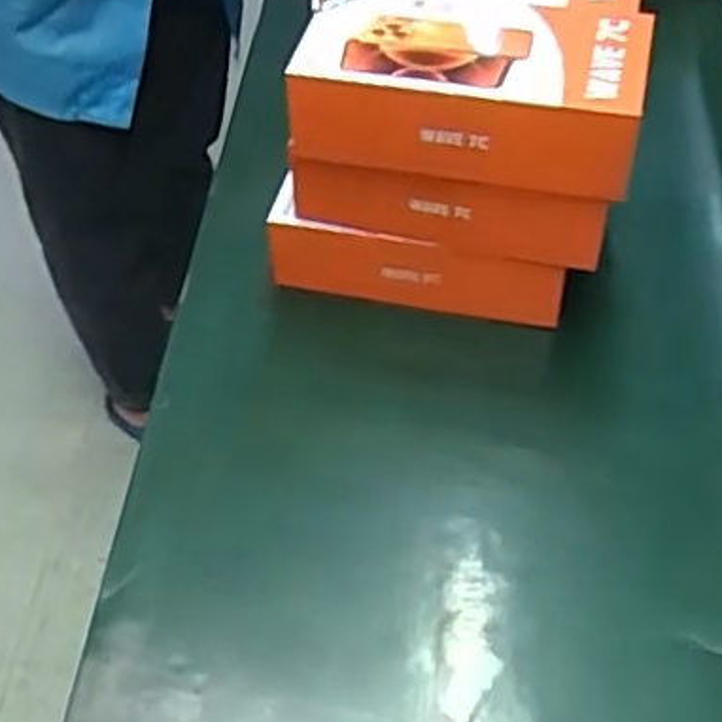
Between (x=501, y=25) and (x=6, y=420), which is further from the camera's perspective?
(x=6, y=420)

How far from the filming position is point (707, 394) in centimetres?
60.4

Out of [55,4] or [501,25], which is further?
[55,4]

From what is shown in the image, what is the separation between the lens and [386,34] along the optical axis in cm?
56.5

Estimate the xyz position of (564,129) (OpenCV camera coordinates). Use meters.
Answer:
(0.102, -0.116, 0.527)

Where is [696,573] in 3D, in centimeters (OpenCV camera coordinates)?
(17.0, 10.8, 53.7)

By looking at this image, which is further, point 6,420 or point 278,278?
point 6,420

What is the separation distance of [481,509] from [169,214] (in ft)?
2.37

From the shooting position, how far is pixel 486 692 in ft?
1.63

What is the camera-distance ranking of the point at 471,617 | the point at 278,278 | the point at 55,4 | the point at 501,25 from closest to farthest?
1. the point at 471,617
2. the point at 501,25
3. the point at 278,278
4. the point at 55,4

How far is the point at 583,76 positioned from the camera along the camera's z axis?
1.767 ft

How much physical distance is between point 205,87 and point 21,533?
645 millimetres

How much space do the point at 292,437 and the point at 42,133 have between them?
69.1 cm

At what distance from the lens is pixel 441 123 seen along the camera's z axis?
0.55 metres

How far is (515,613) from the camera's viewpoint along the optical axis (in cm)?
52.5

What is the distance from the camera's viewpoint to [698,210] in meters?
0.70

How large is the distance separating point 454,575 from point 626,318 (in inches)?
8.12

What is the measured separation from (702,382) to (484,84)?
21.7 cm

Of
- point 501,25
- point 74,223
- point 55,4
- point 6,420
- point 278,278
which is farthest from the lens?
point 6,420

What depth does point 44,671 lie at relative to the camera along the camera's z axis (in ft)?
4.27

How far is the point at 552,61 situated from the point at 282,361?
24.5cm

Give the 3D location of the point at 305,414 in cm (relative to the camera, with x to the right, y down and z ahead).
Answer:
(-3.3, 3.2, 62.1)

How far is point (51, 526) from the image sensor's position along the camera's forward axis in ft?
4.69
